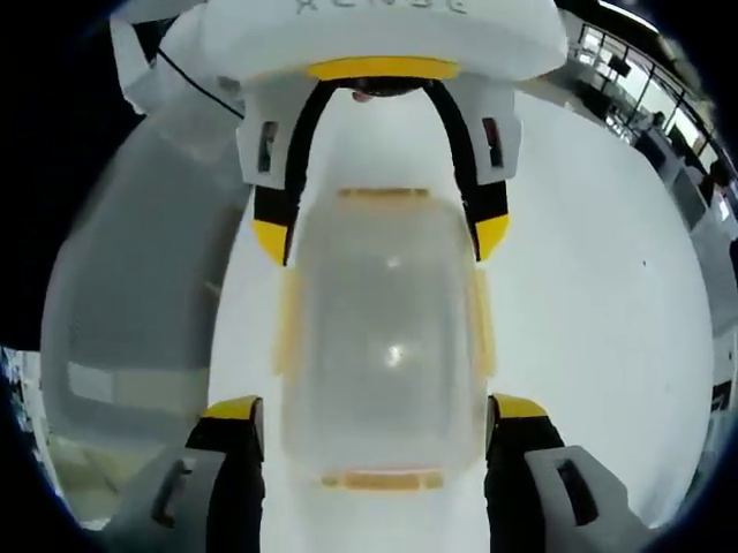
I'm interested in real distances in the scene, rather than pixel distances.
Measured point to point, the point at (x=461, y=330) and the point at (x=552, y=123) are 52.3 cm apart.
The range from the camera to the point at (x=167, y=214) is 18.3 cm.
Measured from the camera, the closer of the point at (x=414, y=159) and the point at (x=185, y=354) is the point at (x=185, y=354).
Along the camera's viewing axis, the point at (x=461, y=330) is 19.1 cm out.
In this image, the depth of the point at (x=280, y=127) is roughly 8.1 cm.
distance from the point at (x=167, y=214) to the point at (x=280, y=127) is roughly 20.6 cm
Taking depth into account, the point at (x=414, y=159) and the point at (x=529, y=404) are 28.2 cm apart.
Along the camera's viewing axis, the point at (x=529, y=404) is 7.8 cm out.
